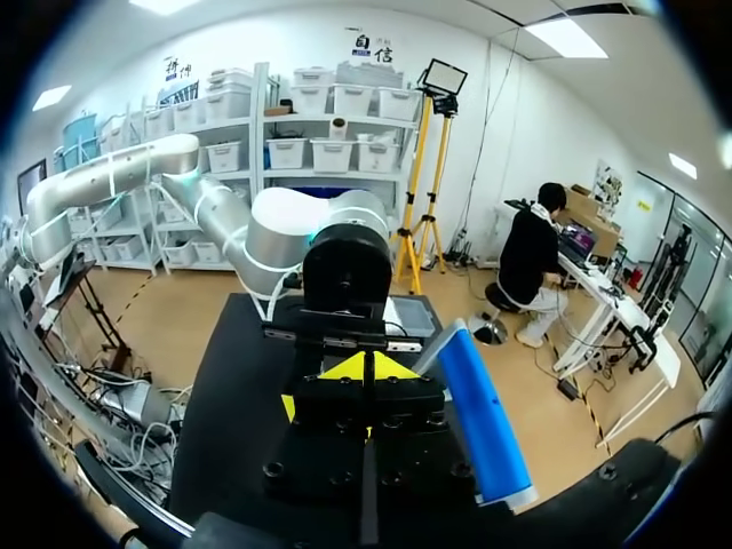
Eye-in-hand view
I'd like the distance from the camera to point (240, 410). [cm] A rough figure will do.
About 41 cm
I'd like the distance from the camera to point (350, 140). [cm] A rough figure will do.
About 182 cm
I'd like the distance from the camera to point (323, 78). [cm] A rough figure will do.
About 131 cm
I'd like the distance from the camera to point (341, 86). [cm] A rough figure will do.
About 131 cm
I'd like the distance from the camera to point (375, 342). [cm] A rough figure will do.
About 19 cm
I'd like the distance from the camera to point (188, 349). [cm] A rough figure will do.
About 127 cm
